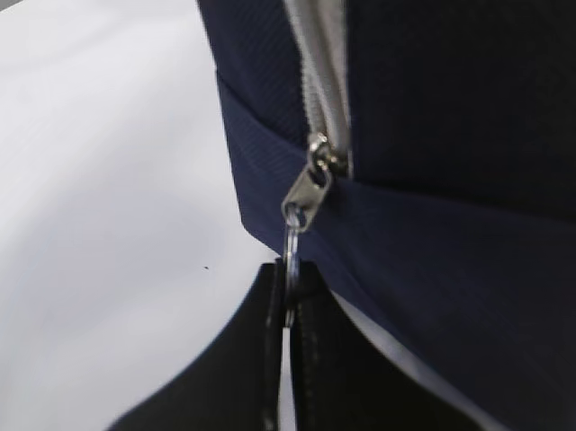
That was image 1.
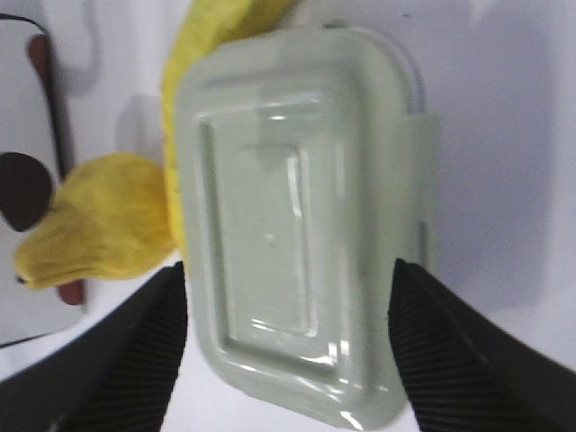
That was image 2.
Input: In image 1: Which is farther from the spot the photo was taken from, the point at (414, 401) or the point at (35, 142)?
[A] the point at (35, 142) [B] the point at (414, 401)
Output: [A]
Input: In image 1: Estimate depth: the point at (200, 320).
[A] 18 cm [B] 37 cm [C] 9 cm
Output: [A]
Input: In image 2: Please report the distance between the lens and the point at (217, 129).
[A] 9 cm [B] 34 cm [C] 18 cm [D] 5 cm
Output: [C]
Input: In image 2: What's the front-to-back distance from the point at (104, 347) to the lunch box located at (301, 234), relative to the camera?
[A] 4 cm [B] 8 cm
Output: [B]
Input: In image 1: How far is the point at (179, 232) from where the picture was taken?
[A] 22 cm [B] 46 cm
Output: [A]
